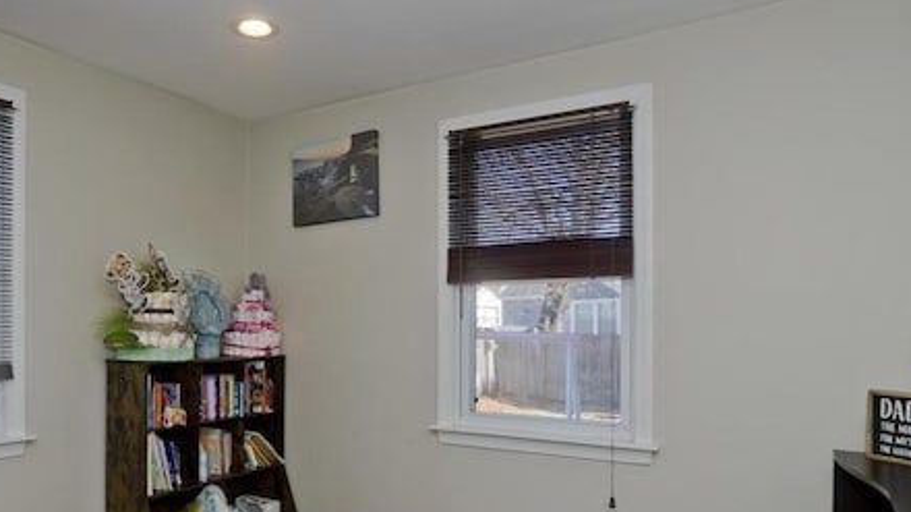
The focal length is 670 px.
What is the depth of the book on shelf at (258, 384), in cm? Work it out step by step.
Opposite edges: (258, 360), (262, 414)
Real span ~ 30.3 cm
Span in the image = sqrt((262 - 258)**2 + (414 - 360)**2) = 54 px
Depth = focal length * real span / span in the image = 670 * 30.3 / 54 = 375.9 cm
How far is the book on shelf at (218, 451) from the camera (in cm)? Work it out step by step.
Opposite edges: (208, 427), (207, 480)
Real span ~ 27.9 cm
Span in the image = sqrt((208 - 207)**2 + (480 - 427)**2) = 53 px
Depth = focal length * real span / span in the image = 670 * 27.9 / 53 = 352.7 cm
